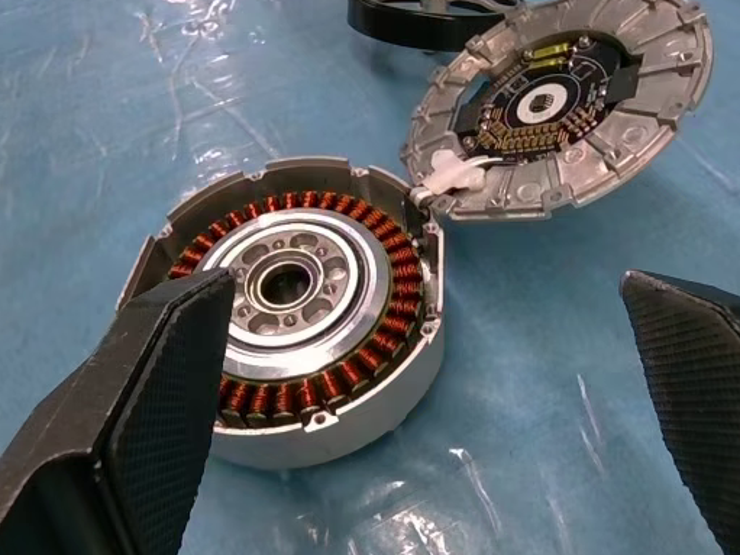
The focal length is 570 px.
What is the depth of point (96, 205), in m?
0.24
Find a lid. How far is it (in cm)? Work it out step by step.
Location: (562, 102)
Endpoints: (407, 165), (712, 43)
Size in the image = sqrt((712 - 407)^2 + (165 - 43)^2) = 328 px
True size ≈ 9.1 cm
Depth = focal length * true size / size in the image = 570 * 9.1 / 328 = 15.8 cm
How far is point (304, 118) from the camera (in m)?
0.26
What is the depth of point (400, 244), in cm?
17.1
